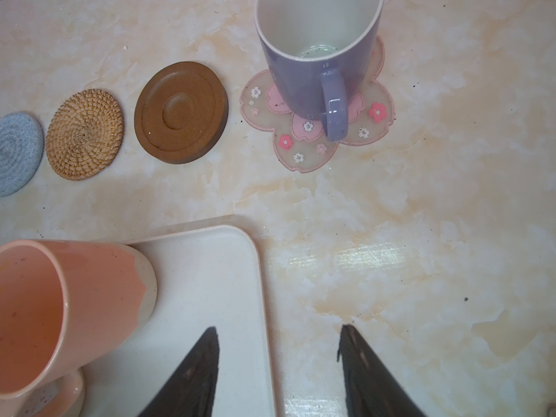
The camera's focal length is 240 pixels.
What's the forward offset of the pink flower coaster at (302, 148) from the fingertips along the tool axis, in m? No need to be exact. 0.18 m
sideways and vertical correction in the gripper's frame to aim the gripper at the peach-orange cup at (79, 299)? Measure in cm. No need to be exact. left 13 cm and down 3 cm
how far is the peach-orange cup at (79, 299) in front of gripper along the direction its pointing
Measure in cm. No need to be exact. 5 cm
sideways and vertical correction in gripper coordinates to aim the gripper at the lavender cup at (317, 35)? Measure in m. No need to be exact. right 0.04 m and up 0.12 m
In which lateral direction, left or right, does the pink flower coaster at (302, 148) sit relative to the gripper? right
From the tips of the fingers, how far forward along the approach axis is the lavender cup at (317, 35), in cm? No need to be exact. 21 cm
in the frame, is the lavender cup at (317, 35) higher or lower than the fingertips higher
